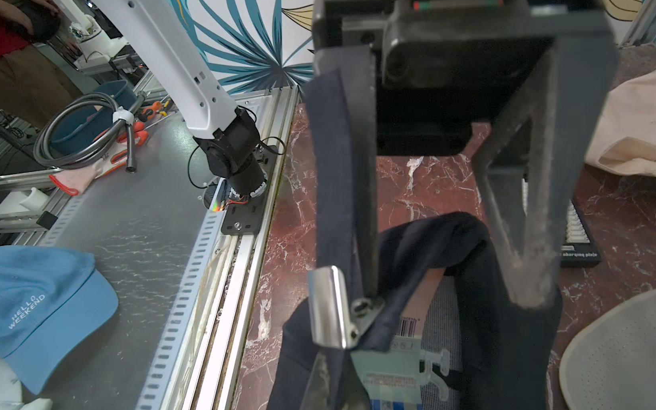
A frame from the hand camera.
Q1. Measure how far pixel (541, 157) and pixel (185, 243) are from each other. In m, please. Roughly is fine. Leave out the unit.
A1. 0.52

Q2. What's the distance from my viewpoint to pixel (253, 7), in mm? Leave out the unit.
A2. 580

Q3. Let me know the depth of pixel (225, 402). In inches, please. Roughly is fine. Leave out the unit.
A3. 13

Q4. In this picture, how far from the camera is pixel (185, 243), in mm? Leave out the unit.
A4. 486

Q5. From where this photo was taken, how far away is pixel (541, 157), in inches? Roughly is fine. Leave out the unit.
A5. 3

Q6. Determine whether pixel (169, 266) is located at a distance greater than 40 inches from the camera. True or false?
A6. False.

